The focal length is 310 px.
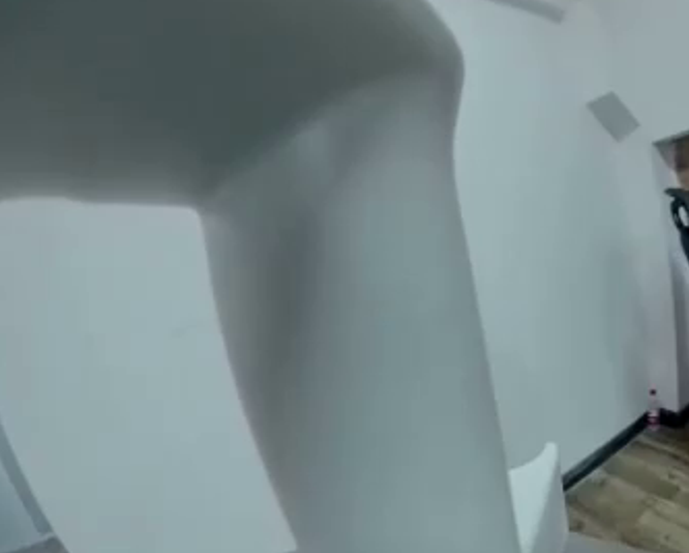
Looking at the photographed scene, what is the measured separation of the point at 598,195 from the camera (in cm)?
101.0

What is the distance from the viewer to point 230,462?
2.463ft

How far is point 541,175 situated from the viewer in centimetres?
97.9

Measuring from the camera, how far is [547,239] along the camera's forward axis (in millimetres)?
950

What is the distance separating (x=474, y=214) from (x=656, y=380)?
47.49 inches

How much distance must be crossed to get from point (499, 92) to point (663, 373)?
1.42 metres

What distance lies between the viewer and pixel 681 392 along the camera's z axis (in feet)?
2.61

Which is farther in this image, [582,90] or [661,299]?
[582,90]

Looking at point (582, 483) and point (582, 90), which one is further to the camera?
point (582, 90)

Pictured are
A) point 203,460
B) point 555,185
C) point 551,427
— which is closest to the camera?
point 203,460

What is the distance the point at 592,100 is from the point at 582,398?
1294 millimetres

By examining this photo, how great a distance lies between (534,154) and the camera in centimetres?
98.7

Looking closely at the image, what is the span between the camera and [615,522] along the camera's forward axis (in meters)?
0.55

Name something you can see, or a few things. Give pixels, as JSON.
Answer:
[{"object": "thick white shaft", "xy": [348, 315]}]

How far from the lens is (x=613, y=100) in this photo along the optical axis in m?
0.96

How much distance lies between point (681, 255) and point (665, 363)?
522 mm

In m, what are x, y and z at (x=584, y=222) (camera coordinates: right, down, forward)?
(0.879, -0.263, 0.984)

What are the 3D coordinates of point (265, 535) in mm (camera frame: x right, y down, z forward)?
(-281, 688, 727)
